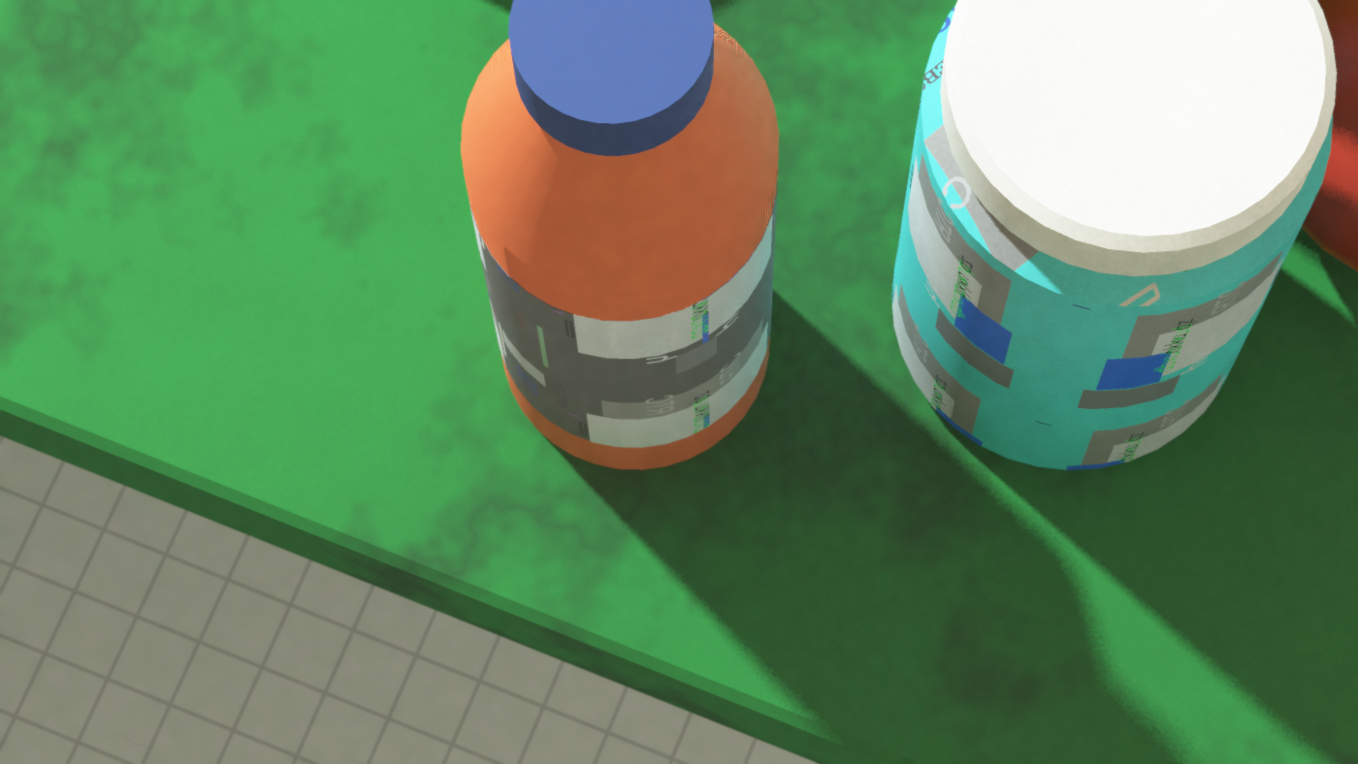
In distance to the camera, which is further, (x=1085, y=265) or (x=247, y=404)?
(x=247, y=404)

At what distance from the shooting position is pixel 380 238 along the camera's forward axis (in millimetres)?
626

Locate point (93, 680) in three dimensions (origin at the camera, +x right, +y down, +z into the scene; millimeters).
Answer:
(-264, 135, 1480)

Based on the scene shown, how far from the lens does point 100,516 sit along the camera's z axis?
1.503 metres

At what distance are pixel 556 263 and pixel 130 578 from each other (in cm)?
101.4

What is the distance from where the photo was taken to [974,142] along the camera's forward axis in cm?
50.3

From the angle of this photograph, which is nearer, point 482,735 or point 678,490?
point 678,490

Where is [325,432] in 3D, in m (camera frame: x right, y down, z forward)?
(-0.066, 0.010, 0.615)

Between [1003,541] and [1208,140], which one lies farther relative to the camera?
[1003,541]

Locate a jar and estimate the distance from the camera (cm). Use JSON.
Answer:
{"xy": [1103, 212], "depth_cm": 49.8}

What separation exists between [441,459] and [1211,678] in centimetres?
14.8

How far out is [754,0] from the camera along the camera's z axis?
64.0 centimetres

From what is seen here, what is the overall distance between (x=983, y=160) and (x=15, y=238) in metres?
0.214

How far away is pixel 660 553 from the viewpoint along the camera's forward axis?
0.607 m

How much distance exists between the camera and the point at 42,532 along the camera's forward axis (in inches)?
59.08

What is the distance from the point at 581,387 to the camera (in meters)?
0.567

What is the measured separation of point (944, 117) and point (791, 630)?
125 mm

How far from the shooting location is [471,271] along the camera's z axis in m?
0.624
